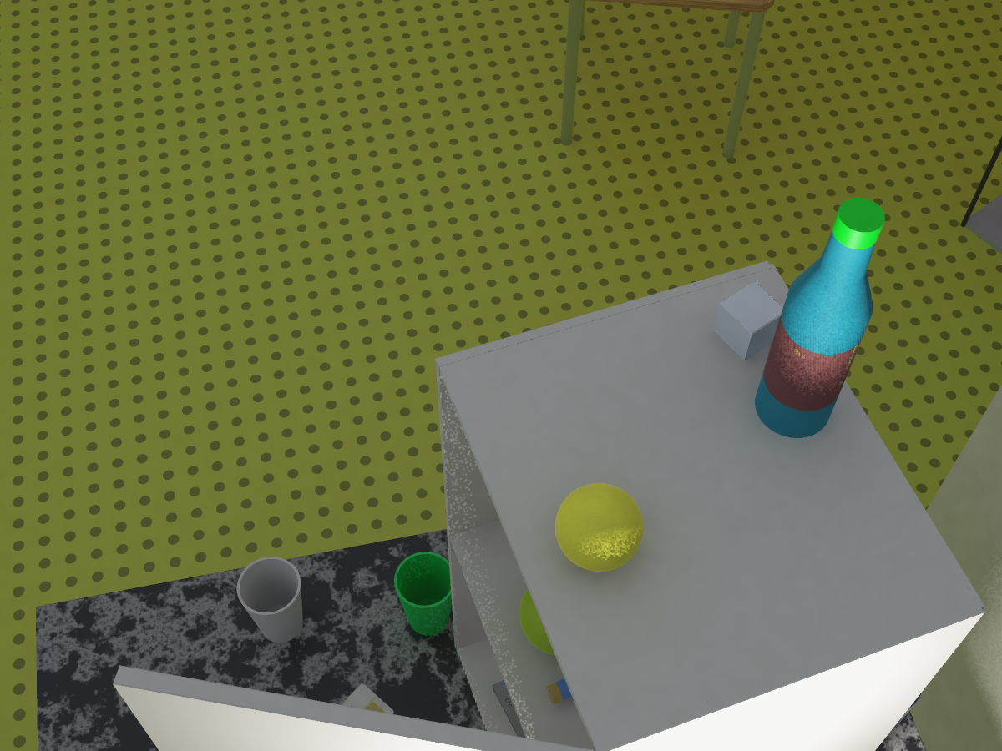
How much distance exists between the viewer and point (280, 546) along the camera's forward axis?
242.8 centimetres

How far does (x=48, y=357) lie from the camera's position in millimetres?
2667

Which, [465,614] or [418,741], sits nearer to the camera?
[418,741]

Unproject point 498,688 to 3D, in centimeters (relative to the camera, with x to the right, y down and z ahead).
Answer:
(-0.3, 37.0, 150.8)

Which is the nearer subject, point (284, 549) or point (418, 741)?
point (418, 741)

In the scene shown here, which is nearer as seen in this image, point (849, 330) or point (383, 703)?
point (849, 330)

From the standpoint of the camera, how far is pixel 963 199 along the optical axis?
115.05 inches

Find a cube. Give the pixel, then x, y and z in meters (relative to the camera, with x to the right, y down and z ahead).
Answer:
(748,320), at (0.197, -0.044, 1.020)

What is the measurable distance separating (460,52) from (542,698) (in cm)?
228.2

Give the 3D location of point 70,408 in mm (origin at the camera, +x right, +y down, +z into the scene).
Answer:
(-874, 67, 2598)

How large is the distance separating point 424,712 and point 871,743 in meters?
0.56

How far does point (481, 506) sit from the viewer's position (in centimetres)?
126.5

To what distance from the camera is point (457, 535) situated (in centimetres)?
129.3

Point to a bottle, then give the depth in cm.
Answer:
[821, 327], 88.8 cm

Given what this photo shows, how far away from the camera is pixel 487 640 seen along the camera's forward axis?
155.2 centimetres

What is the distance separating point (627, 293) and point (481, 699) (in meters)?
1.41

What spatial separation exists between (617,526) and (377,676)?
2.384 ft

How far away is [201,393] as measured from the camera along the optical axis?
8.593 feet

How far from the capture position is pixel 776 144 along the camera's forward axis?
3.02m
